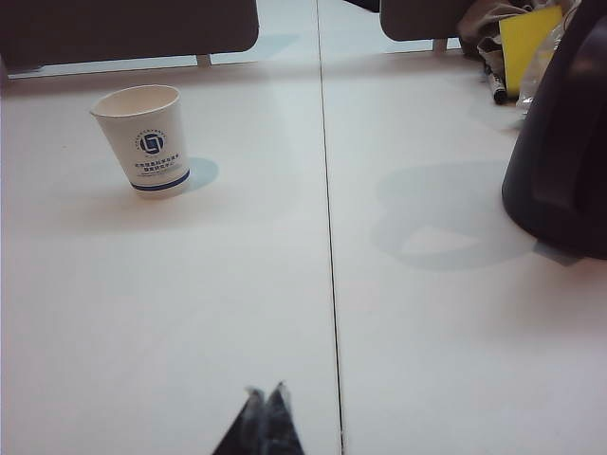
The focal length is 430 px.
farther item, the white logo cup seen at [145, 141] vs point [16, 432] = white logo cup seen at [145, 141]
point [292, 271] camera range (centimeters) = 30.9
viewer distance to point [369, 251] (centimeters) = 32.2
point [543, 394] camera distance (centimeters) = 22.2
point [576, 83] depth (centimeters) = 24.4
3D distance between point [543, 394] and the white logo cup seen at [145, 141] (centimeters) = 32.9
